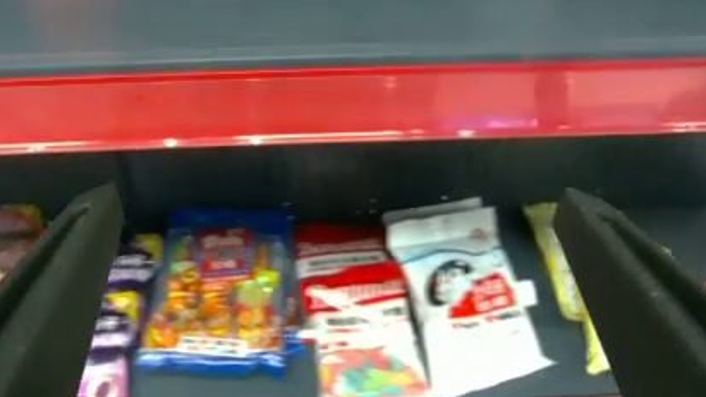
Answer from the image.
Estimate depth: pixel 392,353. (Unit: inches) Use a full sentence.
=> Seen from the camera, pixel 392,353 lies at a depth of 24.1 inches.
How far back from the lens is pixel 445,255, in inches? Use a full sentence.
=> The camera sees pixel 445,255 at a depth of 26.8 inches.
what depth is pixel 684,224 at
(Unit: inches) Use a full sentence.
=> Pixel 684,224 appears at a camera distance of 32.4 inches.
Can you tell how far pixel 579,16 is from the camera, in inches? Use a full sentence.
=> The scene depth at pixel 579,16 is 13.8 inches.
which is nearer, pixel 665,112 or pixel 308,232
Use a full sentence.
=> Between pixel 308,232 and pixel 665,112, the nearer to the camera turns out to be pixel 665,112.
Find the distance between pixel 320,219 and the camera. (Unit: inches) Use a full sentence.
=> From the lens, pixel 320,219 is about 30.8 inches away.
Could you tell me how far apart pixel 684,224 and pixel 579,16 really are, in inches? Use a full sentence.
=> As the crow flies, pixel 684,224 to pixel 579,16 is 23.2 inches.
